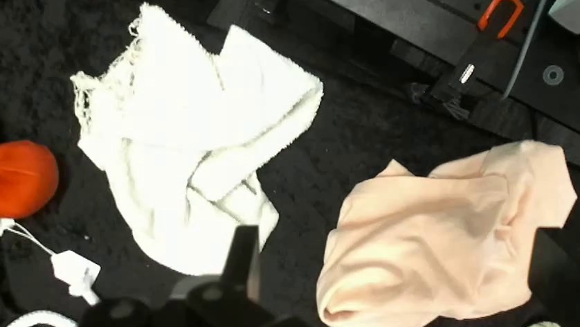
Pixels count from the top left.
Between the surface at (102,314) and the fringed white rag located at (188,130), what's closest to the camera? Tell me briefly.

The surface at (102,314), I think.

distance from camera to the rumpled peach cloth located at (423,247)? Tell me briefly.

About 18.0 in from the camera.

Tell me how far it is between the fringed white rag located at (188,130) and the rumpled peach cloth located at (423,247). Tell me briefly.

Straight line: 9.9 in.

